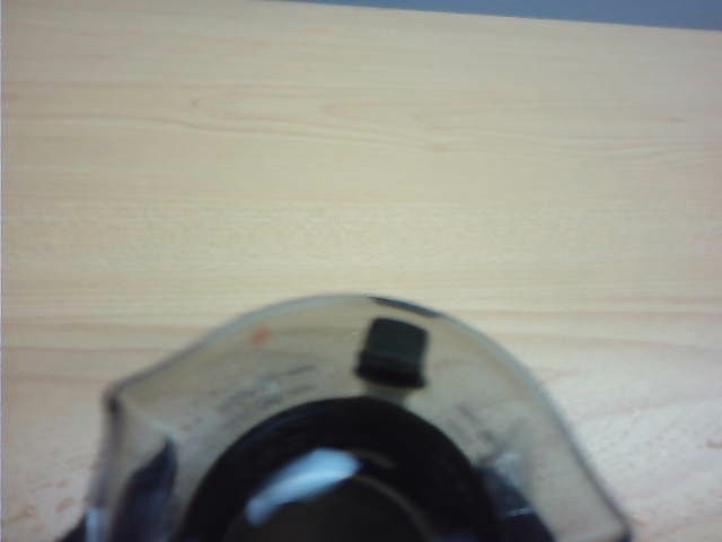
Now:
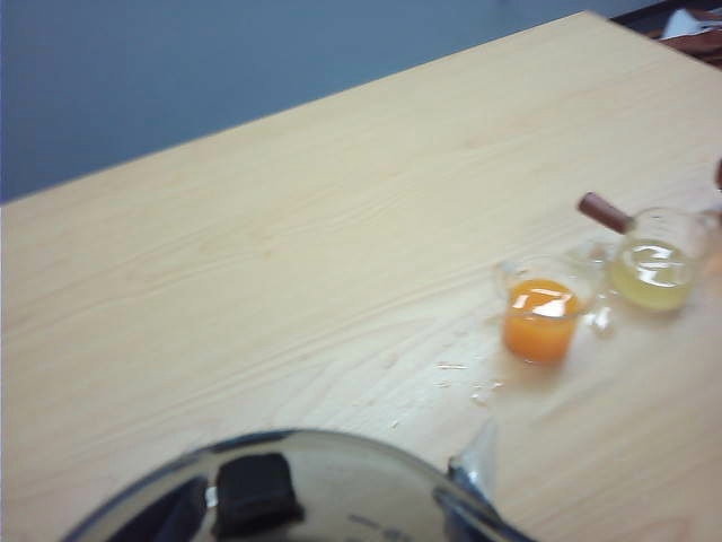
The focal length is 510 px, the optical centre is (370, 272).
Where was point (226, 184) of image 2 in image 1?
[391, 53]
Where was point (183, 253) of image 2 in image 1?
[296, 104]
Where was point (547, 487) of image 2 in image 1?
out of view
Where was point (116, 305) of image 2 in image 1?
[154, 130]
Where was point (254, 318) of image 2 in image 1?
[397, 232]
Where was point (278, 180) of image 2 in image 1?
[474, 71]
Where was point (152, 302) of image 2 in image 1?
[217, 145]
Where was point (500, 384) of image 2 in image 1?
out of view
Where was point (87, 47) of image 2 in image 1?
out of view
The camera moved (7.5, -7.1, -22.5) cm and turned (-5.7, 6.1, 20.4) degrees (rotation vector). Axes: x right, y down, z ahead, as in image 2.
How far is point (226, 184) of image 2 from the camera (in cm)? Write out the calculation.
In image 1: (391, 53)
Lens distortion: small
Corrected for the turn = (391, 53) rotated by (5.7, -6.1, -20.4) degrees = (246, 5)
Parallax in y = 5 - 184 = -179 px
Pixels from centre = 5 - 272 = -267 px
Depth = (focal length × move down - pixels from centre × move ahead) / parallax = (510 × (-7.1) - (-267) × (-22.5)) / (-179) = (-3621 - 6007.5) / (-179) = -9628.5 / (-179) = 53.8 cm
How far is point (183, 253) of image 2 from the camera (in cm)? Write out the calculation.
In image 1: (296, 104)
Lens distortion: small
Corrected for the turn = (296, 104) rotated by (5.7, -6.1, -20.4) degrees = (169, 90)
Parallax in y = 90 - 253 = -163 px
Pixels from centre = 90 - 272 = -182 px
Depth = (focal length × move down - pixels from centre × move ahead) / parallax = (510 × (-7.1) - (-182) × (-22.5)) / (-163) = (-3621 - 4095) / (-163) = -7716 / (-163) = 47.3 cm
